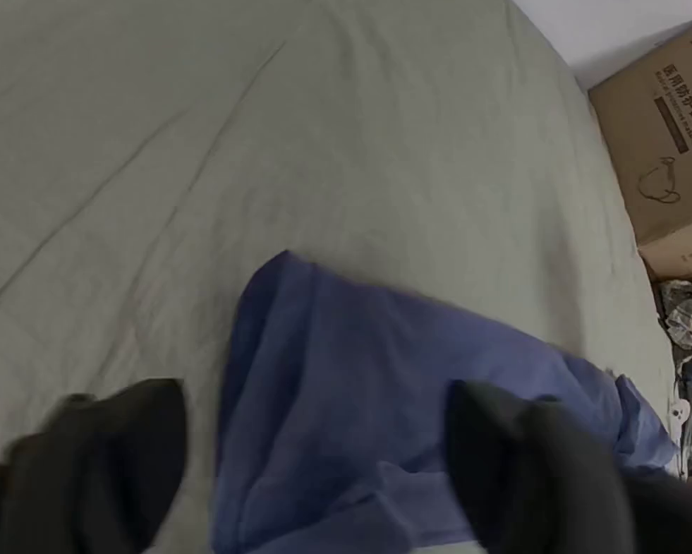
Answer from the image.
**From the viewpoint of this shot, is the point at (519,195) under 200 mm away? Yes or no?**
No.

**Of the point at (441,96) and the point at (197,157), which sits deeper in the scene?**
The point at (441,96).

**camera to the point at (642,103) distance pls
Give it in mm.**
893 mm.

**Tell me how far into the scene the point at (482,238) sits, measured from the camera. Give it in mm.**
339 mm.

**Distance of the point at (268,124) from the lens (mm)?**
224 mm.

